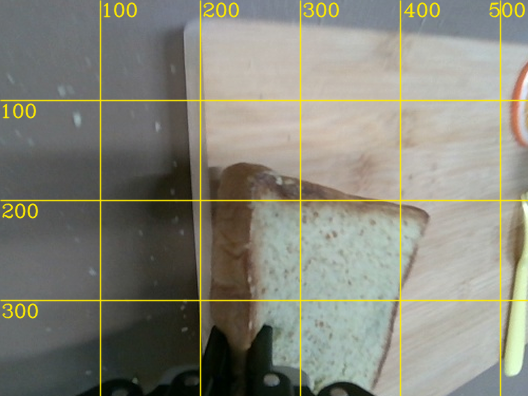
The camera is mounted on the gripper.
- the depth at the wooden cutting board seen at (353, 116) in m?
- 0.186 m.
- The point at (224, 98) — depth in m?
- Roughly 0.153 m.
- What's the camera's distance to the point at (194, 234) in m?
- I'd estimate 0.173 m.
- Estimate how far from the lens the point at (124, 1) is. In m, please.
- Depth: 0.141 m.
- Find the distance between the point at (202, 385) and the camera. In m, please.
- Close to 0.115 m.
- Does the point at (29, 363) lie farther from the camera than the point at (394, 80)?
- nope
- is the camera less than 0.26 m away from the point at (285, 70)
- yep
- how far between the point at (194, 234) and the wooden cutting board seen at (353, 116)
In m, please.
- It's about 0.089 m.
